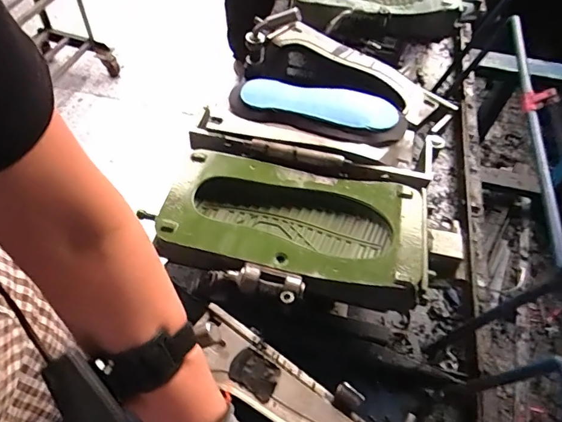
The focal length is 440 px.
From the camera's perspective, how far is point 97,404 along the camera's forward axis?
0.991 feet

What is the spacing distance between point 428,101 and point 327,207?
0.986 feet

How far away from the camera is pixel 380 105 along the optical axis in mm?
721

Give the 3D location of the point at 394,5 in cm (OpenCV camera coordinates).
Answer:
(23.8, -43.3, 93.6)

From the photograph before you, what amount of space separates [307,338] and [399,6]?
70.7 centimetres

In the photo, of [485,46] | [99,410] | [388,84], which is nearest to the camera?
[99,410]

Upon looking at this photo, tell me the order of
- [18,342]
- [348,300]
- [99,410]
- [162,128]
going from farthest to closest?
1. [162,128]
2. [348,300]
3. [18,342]
4. [99,410]

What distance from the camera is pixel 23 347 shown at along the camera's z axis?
423mm

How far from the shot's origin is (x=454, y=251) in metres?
0.57

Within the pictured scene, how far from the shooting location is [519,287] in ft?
4.96

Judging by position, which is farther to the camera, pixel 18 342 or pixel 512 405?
pixel 512 405

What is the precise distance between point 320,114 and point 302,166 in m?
0.09

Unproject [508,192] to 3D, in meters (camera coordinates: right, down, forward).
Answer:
(0.813, -0.066, 1.604)

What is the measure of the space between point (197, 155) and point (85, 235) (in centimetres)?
35.6

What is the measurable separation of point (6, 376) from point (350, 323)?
1.484 feet

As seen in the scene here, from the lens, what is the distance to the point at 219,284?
0.63m

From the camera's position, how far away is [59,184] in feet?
0.90

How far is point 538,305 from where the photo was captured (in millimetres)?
1474

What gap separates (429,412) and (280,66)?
0.81m

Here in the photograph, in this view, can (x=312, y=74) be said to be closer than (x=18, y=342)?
No

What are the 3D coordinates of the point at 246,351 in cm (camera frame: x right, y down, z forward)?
(-3.9, 15.5, 48.2)

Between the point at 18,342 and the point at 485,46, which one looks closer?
the point at 18,342

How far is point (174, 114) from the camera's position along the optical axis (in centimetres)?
186.4
